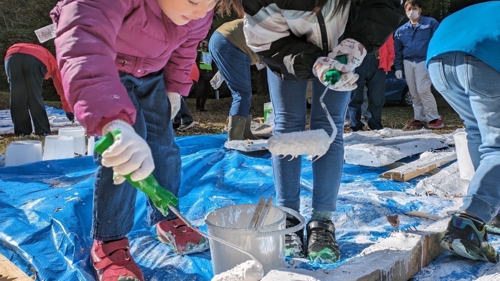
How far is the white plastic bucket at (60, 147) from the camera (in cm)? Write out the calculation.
Edges: (43, 147), (73, 147)
True span ~ 26.2 cm
Span in the image = 73 - 43 = 30 px
Focal length ~ 470 px
Depth = focal length * true span / span in the image = 470 * 26.2 / 30 = 410.5 cm
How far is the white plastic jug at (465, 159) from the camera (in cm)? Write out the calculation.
Edges: (459, 131), (468, 182)
True span ~ 31.0 cm
Span in the image = sqrt((468 - 459)**2 + (182 - 131)**2) = 52 px
Depth = focal length * true span / span in the image = 470 * 31.0 / 52 = 280.2 cm
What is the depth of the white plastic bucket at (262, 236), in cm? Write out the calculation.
Edges: (205, 223), (305, 223)
True span ~ 35.3 cm
Span in the image = 305 - 205 = 100 px
Depth = focal length * true span / span in the image = 470 * 35.3 / 100 = 165.9 cm
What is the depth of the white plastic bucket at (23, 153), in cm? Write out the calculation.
Edges: (5, 154), (42, 151)
True span ~ 30.2 cm
Span in the image = sqrt((42 - 5)**2 + (154 - 151)**2) = 37 px
Depth = focal length * true span / span in the image = 470 * 30.2 / 37 = 383.6 cm
